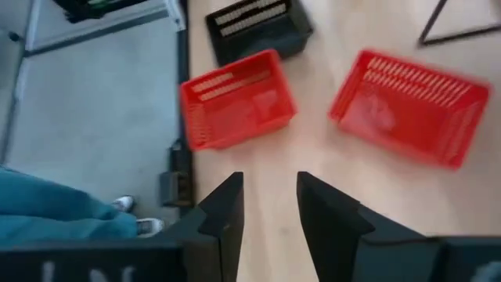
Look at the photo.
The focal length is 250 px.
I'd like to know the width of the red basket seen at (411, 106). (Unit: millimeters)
108 mm.
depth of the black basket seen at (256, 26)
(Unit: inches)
18.0 in.
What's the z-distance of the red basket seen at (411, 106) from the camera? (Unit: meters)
0.354 m.
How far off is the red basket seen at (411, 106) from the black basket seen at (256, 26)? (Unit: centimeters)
28.7 cm.
